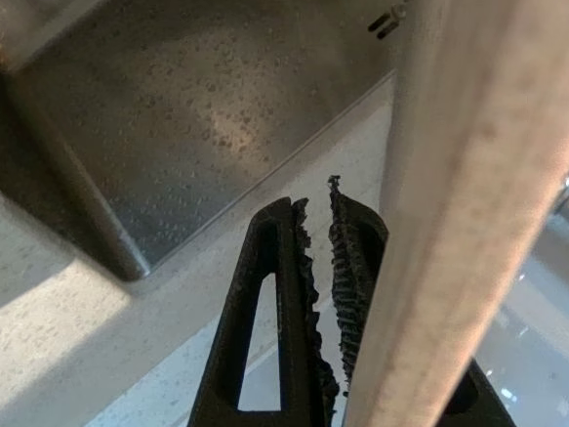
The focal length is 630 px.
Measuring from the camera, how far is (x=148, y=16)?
1.494 ft

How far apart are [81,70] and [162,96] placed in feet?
0.22

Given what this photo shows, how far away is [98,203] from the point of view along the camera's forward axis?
1.338 ft

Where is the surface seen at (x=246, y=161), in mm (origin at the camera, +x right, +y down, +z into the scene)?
(-26, -33, 406)

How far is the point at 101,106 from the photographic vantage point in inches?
17.20

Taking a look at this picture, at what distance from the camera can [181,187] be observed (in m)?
0.41

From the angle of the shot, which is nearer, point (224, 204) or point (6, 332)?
point (6, 332)

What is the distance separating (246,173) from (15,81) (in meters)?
0.19

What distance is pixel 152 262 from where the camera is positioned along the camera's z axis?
0.39m

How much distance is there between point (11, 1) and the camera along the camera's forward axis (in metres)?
0.43

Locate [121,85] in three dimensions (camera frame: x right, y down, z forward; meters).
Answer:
(-0.115, -0.090, 0.440)

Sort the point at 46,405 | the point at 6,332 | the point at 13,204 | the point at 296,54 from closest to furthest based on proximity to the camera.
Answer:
1. the point at 13,204
2. the point at 6,332
3. the point at 46,405
4. the point at 296,54

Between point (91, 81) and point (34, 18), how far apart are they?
6.1cm

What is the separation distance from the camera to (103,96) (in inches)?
17.32

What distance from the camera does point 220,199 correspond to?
0.40 meters

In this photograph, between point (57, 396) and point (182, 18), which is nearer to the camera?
point (57, 396)

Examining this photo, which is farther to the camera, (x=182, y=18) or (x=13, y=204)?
(x=182, y=18)

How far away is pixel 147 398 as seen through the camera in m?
0.44

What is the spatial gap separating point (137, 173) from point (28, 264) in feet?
0.48

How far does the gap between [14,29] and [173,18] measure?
112 millimetres

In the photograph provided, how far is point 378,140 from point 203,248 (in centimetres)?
13.5

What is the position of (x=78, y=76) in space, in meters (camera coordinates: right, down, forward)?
(-0.148, -0.098, 0.448)

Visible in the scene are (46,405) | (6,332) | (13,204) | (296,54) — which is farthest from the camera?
(296,54)
